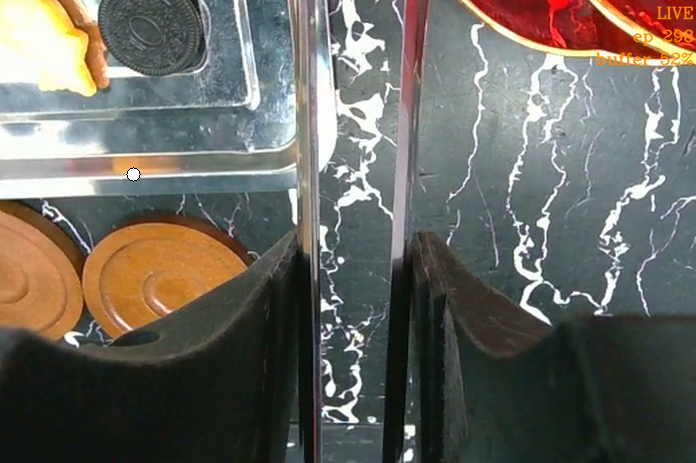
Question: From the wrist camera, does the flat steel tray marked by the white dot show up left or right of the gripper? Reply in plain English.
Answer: Measured against the claw, the flat steel tray marked by the white dot lies left.

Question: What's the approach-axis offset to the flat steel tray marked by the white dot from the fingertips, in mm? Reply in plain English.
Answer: The flat steel tray marked by the white dot lies ahead of the gripper tips, along the gripper axis, by 106mm.

